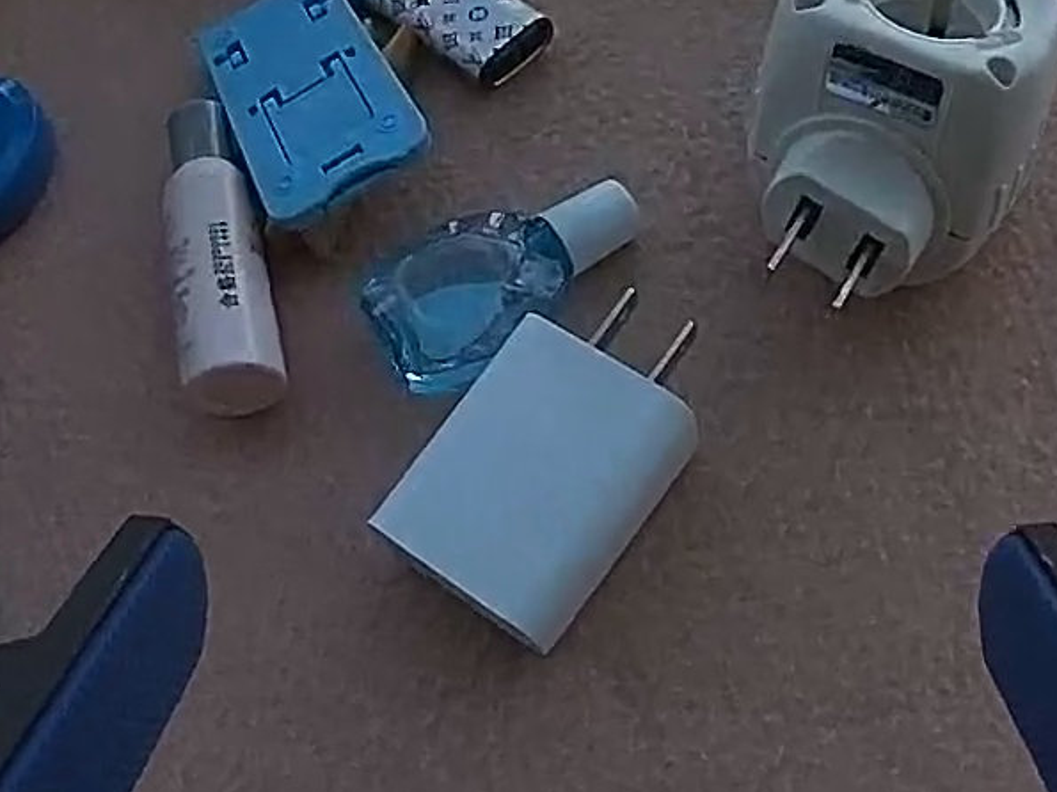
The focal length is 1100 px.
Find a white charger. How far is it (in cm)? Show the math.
Position in the image: (558, 453)
Edges: (453, 594), (625, 364)
Span in the image = √((625 − 453)² + (594 − 364)²) = 287 px
Physical span ≈ 4.8 cm
Depth = focal length × physical span / span in the image = 1100 × 4.8 / 287 = 18.4 cm
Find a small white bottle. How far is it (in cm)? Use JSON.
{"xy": [231, 364], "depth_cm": 19.7}
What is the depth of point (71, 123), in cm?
25.8
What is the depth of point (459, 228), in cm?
21.2
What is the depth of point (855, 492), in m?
0.19
